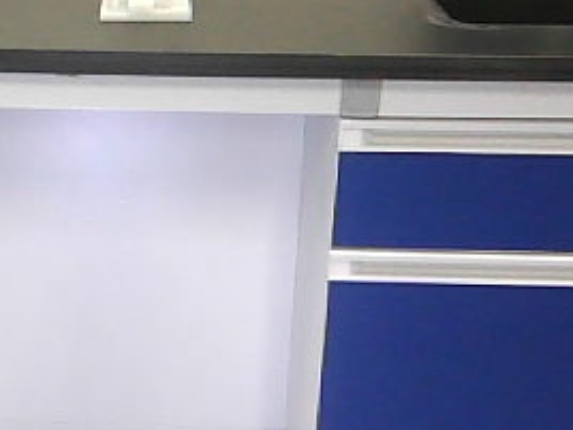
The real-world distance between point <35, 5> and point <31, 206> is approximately 0.4 m.
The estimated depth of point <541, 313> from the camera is 1.2 m.
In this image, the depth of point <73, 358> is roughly 1.6 m.
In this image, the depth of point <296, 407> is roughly 1.4 m.
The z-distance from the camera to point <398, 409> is 1.2 m.
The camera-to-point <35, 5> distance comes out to 1.2 m.
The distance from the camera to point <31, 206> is 1.5 m.
